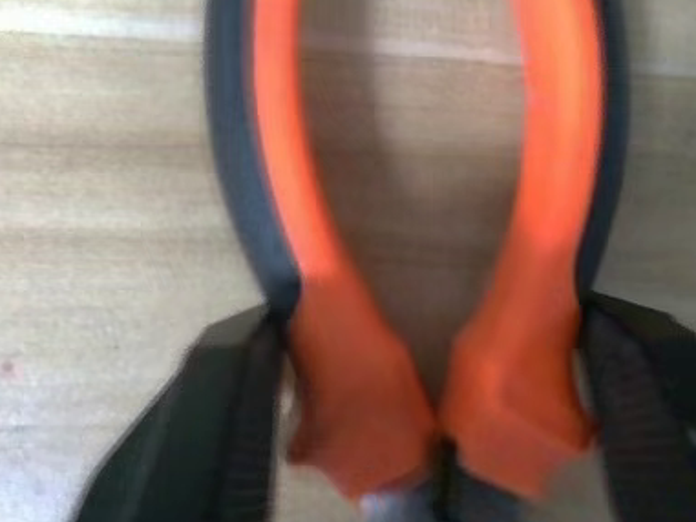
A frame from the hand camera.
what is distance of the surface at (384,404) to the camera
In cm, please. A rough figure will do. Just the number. 9
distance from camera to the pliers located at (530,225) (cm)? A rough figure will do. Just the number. 10
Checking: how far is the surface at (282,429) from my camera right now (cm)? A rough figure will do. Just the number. 10
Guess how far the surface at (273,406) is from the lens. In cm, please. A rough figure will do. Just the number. 9
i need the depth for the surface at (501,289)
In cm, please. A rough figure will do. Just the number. 10
